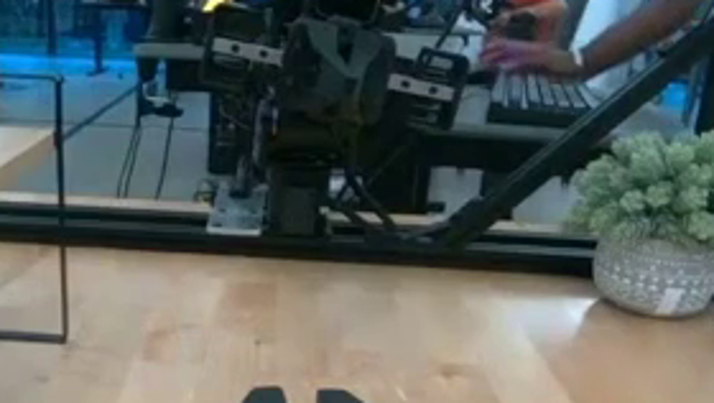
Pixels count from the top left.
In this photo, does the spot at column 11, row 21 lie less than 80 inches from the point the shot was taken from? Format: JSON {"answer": false}
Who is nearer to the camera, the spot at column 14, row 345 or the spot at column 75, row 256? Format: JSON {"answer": "spot at column 14, row 345"}
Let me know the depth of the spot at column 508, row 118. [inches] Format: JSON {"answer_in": 46.3}
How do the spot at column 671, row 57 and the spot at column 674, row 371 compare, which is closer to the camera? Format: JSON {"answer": "spot at column 674, row 371"}
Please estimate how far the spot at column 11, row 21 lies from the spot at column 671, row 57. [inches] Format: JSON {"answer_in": 157.5}
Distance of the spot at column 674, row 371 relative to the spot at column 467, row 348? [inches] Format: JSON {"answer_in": 5.5}
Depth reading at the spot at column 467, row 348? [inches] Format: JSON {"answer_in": 23.4}
